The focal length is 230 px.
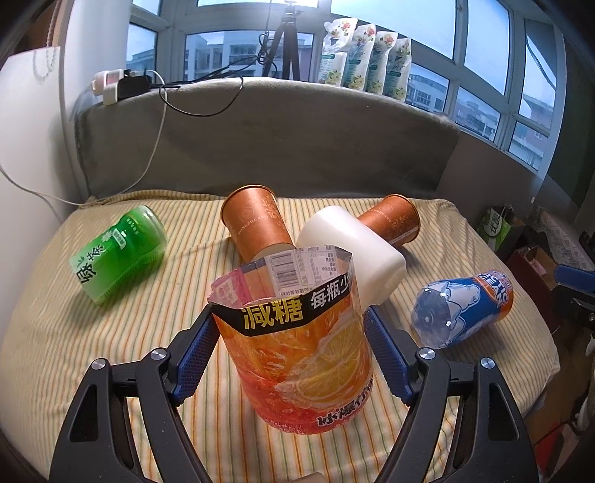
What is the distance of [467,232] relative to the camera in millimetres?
351

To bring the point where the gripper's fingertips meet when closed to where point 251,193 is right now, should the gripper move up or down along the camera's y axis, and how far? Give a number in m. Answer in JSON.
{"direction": "up", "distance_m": 0.095}

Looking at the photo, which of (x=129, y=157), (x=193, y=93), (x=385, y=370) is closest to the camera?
(x=385, y=370)

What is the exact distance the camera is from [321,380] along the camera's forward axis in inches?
3.42

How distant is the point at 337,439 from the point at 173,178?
1.459ft

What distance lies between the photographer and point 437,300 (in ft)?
0.543

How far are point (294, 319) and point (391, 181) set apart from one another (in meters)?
0.461

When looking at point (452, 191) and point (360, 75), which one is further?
point (452, 191)

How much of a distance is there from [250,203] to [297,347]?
0.605ft

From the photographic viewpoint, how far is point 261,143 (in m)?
0.366

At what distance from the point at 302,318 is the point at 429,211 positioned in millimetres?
413

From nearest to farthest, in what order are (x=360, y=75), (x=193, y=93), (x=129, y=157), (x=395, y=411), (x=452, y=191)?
1. (x=395, y=411)
2. (x=193, y=93)
3. (x=129, y=157)
4. (x=360, y=75)
5. (x=452, y=191)

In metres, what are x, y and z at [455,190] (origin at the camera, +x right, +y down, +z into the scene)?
(0.438, -0.154, 0.491)

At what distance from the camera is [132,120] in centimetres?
28.7

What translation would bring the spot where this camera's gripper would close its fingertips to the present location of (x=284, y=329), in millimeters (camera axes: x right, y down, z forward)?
(-3, -3, -47)

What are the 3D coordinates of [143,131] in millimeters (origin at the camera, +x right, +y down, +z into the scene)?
(-266, -206, 304)

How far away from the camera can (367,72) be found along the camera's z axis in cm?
43.1

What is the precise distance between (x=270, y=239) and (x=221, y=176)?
0.234 metres

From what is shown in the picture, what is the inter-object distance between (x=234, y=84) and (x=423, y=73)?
4.280 ft

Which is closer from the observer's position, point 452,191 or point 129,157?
point 129,157

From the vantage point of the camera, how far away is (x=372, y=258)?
182mm

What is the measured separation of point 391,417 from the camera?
0.133m

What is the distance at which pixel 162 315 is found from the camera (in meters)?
0.191

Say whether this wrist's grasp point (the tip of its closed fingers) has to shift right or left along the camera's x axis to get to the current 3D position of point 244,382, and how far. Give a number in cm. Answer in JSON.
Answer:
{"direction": "left", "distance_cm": 2.4}

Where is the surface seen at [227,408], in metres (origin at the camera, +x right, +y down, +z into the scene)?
(-0.049, 0.121, 0.136)

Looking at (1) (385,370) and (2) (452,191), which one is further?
(2) (452,191)

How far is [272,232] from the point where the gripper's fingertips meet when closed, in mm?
106
